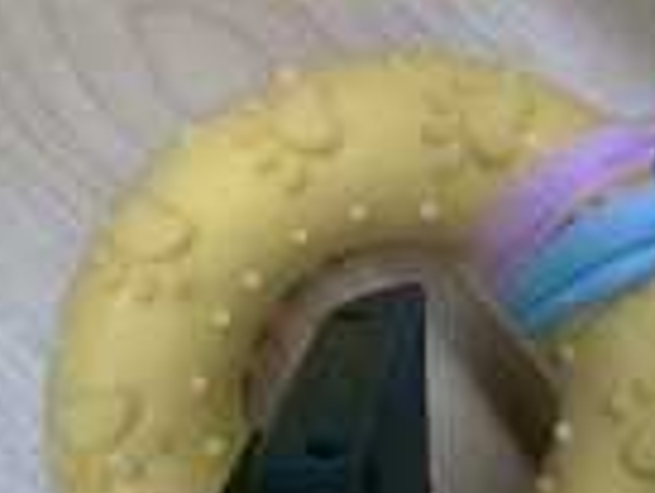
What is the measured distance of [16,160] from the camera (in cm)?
13.1

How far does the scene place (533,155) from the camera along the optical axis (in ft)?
0.328

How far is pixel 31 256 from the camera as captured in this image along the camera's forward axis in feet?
0.420

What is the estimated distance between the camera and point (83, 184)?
0.423 ft

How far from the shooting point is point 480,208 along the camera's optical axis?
3.77 inches

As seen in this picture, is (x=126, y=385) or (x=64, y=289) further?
(x=64, y=289)

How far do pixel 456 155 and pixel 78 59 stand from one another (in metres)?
0.054

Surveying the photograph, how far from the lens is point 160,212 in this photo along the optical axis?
110 millimetres

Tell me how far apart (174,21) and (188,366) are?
0.164 feet

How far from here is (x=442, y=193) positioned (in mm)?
97

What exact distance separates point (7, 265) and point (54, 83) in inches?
0.88

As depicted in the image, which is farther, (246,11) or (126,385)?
(246,11)

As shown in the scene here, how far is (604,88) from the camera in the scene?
11.9cm

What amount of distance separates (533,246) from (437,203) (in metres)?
0.010

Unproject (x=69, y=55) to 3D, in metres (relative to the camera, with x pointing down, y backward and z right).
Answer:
(-0.022, -0.134, -0.030)

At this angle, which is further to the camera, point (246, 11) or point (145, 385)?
point (246, 11)

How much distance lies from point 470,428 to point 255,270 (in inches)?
1.16

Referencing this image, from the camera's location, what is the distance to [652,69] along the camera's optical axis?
0.118 metres

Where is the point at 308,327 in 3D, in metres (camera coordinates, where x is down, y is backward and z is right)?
(0.008, -0.102, -0.001)

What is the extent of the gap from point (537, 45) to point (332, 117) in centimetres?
2.9

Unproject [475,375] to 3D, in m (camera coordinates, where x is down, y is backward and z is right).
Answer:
(0.014, -0.114, 0.017)
